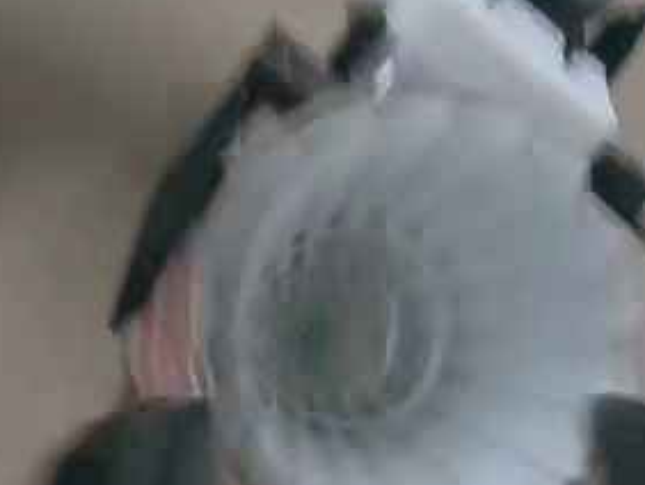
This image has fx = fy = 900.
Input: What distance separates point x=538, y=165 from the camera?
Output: Roughly 13.8 cm
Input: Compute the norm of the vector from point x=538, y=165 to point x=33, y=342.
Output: Roughly 16.0 cm
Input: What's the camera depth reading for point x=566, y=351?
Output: Roughly 14.1 cm
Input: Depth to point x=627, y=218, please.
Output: Roughly 19.9 cm
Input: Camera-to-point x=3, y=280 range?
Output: Roughly 25.2 cm
